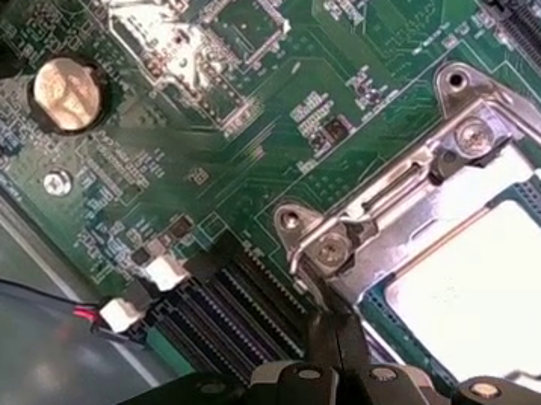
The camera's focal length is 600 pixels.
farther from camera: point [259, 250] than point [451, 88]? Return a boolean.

true

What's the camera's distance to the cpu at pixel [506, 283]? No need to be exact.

15 cm

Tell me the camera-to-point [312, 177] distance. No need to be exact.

16 cm

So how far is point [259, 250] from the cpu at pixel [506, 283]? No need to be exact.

7 cm

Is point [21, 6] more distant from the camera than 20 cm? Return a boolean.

false

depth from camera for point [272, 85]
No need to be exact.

16 cm

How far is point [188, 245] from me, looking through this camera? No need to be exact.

18 cm

